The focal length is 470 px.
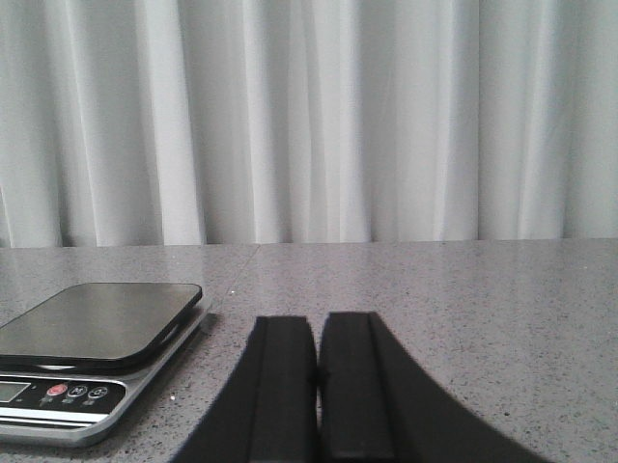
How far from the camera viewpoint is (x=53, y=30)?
2.377ft

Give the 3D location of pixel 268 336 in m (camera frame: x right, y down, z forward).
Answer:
(-0.007, 0.023, 0.094)

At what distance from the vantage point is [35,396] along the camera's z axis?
0.309 metres

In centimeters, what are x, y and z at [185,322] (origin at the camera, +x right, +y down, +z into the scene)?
(-10.2, 8.7, 40.5)

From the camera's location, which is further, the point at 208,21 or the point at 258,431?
the point at 208,21

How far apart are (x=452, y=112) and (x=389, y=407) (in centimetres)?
65.5

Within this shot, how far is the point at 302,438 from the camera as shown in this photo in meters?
0.066

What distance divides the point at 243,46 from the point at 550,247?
52.0 cm

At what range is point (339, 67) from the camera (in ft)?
2.242

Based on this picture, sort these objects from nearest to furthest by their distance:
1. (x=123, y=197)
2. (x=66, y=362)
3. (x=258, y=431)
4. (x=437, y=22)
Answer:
(x=258, y=431) → (x=66, y=362) → (x=437, y=22) → (x=123, y=197)

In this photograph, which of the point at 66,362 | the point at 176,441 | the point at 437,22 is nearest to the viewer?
the point at 176,441

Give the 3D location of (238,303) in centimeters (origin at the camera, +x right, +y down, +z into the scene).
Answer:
(-7.3, 8.9, 50.8)

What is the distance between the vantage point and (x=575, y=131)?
68.6cm

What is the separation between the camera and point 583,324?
1.407 feet

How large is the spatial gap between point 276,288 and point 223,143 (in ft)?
0.977

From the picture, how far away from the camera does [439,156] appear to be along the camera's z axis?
0.699m

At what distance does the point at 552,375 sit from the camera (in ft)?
1.152

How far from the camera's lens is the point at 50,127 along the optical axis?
2.468 feet

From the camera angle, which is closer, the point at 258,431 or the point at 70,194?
the point at 258,431

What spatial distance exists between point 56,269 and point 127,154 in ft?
0.679

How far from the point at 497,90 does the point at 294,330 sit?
67.9 centimetres

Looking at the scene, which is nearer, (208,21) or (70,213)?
(208,21)

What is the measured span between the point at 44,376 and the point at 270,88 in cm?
49.4
